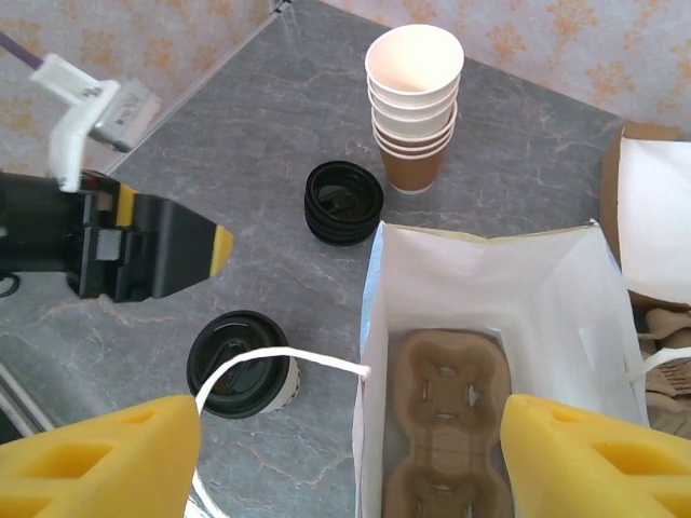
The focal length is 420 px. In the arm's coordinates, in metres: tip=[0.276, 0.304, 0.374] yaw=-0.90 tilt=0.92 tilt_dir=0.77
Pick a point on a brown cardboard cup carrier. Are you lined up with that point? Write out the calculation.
Brown cardboard cup carrier: at (445, 416)
Going straight down, the gripper lands at: (397, 451)
Error right in the image ≈ 0.046 m
Error up in the image ≈ 0.030 m
Image right, in the arm's axes = (cos(yaw), sin(yaw)) = (cos(-0.90), sin(-0.90)) = (0.622, -0.783)
Image up, in the arm's axes = (-sin(yaw), cos(yaw)) = (0.783, 0.622)
Move = error right × image right + error up × image up = 0.046 × (0.622, -0.783) + 0.030 × (0.783, 0.622) = (0.052, -0.017) m
Goal = tip + move = (0.276, 0.304) + (0.052, -0.017) = (0.328, 0.287) m
Length of the move = √(0.052² + (-0.017)²) = 0.055 m
Lined up (within 0.02 m)? 0.055 ≥ 0.02, so no
